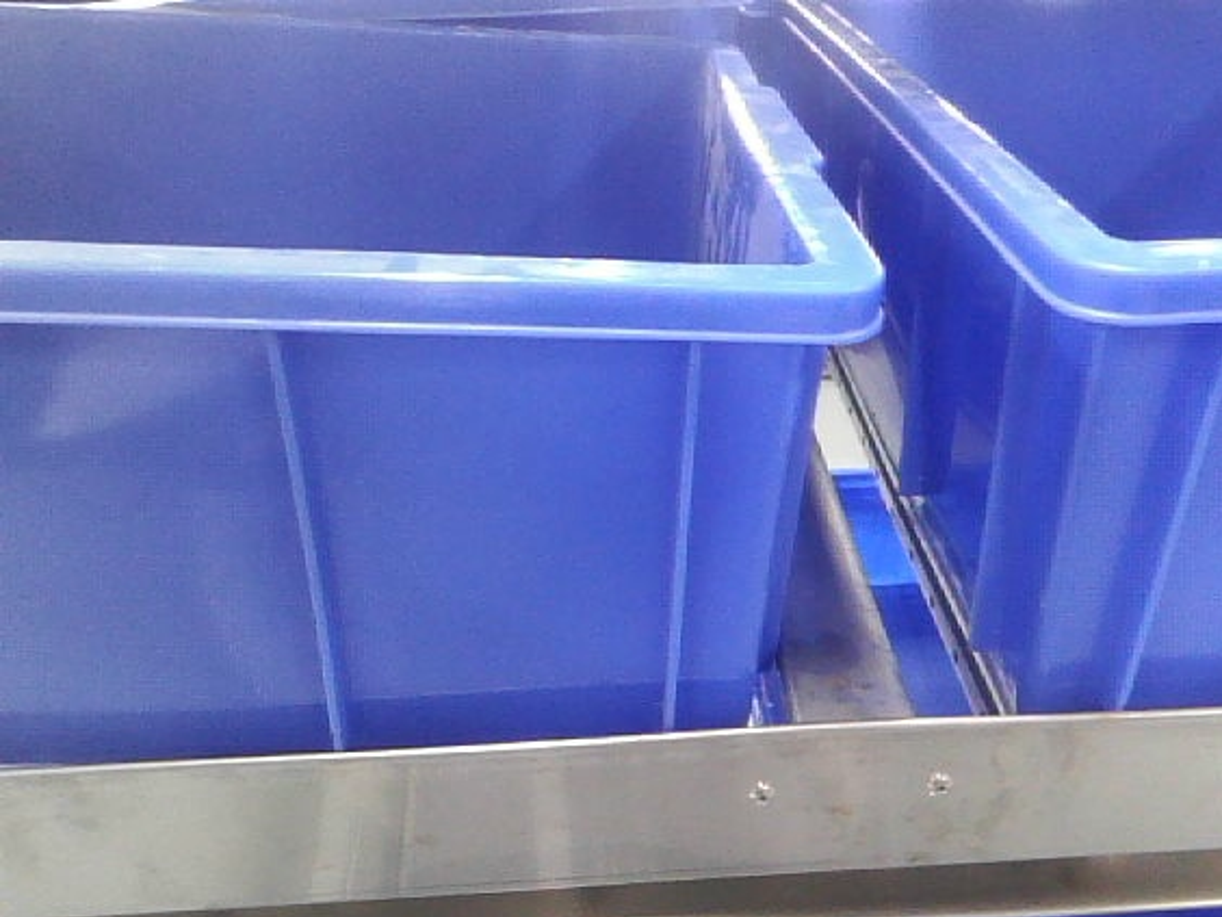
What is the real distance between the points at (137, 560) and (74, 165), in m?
0.362
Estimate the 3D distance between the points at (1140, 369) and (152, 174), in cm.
50.0
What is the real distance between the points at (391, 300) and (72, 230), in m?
0.419
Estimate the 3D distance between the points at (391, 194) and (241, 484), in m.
0.329
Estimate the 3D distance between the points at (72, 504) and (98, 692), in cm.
6.7
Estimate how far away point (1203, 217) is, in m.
0.728
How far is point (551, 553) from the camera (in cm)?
30.6
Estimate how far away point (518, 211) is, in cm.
57.2
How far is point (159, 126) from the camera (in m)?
0.538
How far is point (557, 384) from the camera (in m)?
0.275
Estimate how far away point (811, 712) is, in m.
0.338
